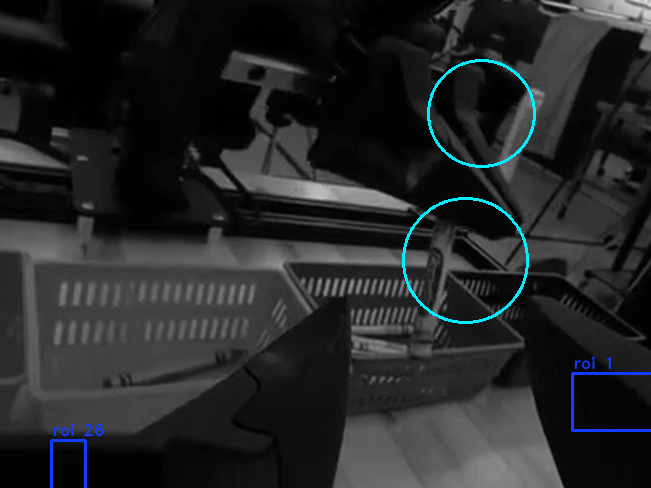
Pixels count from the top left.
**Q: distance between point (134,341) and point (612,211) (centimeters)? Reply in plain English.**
The segment joining point (134,341) and point (612,211) has a length of 420.6 cm.

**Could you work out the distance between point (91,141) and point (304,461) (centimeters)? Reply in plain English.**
The Euclidean distance from point (91,141) to point (304,461) measures 58.5 cm.

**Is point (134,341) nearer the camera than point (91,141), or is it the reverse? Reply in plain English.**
Between point (134,341) and point (91,141), the one more in the foreground is point (134,341).

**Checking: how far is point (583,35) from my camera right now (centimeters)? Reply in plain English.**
The distance from the camera to point (583,35) comes out to 456.6 cm.

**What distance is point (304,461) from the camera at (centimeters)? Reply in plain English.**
The camera depth at point (304,461) is 7.4 cm.

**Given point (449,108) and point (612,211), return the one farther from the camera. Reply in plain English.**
Comparing how far point (449,108) and point (612,211) are from the camera, the farther is point (612,211).

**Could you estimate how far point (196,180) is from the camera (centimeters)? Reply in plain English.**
The picture puts point (196,180) at a depth of 55.8 cm.

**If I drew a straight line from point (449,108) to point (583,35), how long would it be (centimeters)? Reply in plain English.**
Point (449,108) and point (583,35) sit about 518.2 cm from each other.

